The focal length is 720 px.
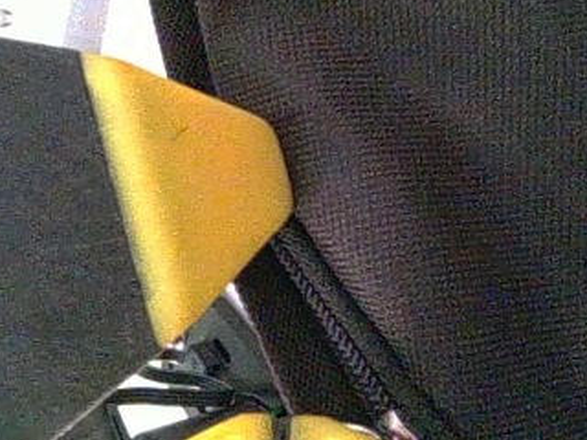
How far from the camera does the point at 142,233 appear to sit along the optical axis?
0.09 meters

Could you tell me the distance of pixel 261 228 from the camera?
0.11m

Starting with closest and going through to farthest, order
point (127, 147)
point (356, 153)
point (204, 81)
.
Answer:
point (127, 147) → point (356, 153) → point (204, 81)

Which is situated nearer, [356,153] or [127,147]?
[127,147]

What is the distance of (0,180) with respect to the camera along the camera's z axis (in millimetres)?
77

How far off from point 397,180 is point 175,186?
40 mm

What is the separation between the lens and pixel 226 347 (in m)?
0.34

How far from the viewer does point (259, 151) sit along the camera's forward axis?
111 millimetres

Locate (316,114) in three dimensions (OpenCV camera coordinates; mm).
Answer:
(4, -18, 121)

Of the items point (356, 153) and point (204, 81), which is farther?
point (204, 81)

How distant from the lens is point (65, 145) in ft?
0.27

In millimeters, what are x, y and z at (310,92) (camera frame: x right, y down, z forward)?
(3, -22, 121)

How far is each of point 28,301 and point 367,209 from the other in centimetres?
5.8

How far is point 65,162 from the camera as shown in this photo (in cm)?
8.1

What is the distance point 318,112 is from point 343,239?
2.2 centimetres

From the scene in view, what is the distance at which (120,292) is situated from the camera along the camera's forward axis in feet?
0.27

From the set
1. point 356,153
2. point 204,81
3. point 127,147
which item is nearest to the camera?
point 127,147

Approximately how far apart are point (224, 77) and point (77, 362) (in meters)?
0.07

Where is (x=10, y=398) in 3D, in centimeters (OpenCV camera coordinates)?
(-3.0, 1.9, 7.7)

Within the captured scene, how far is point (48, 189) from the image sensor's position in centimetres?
8.0
